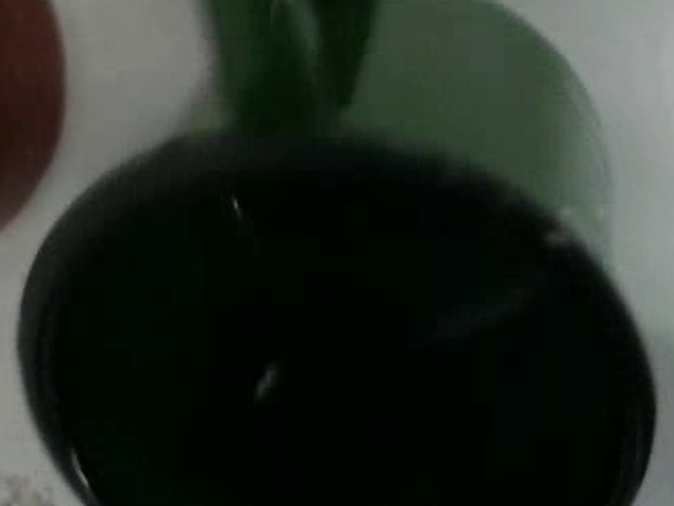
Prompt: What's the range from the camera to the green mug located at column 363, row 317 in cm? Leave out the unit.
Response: 23.5

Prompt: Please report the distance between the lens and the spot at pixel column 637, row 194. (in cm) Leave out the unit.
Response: 23.9

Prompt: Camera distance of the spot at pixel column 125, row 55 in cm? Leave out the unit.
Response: 25.6

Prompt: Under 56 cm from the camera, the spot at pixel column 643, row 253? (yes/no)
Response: Yes

